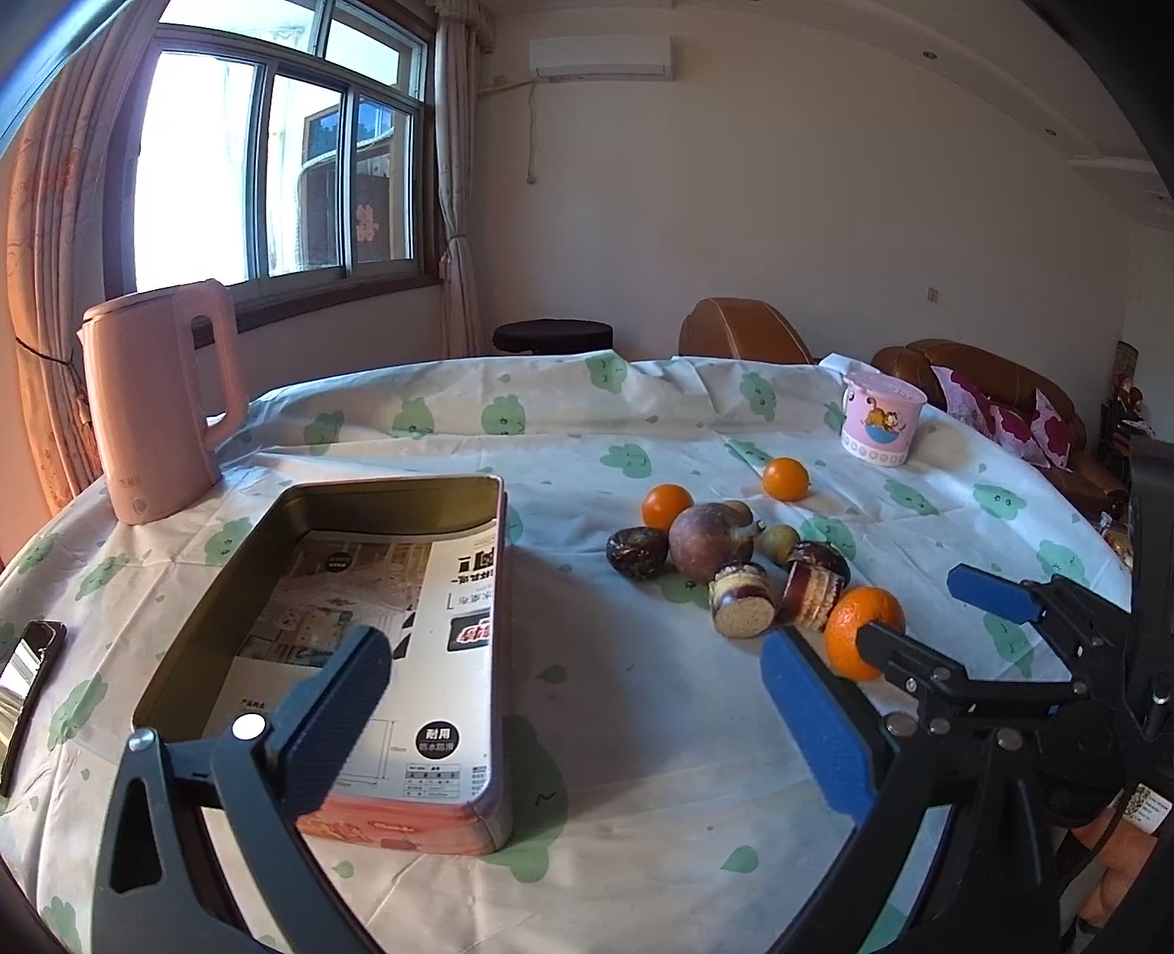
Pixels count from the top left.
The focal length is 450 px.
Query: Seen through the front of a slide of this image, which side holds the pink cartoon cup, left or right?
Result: right
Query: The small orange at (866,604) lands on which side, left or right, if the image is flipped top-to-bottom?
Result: right
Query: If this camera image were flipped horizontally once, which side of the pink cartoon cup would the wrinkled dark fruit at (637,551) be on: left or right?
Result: right
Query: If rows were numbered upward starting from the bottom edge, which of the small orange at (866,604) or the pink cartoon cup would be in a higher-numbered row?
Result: the pink cartoon cup
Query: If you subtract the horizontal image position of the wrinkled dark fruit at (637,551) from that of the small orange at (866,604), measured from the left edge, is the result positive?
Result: yes
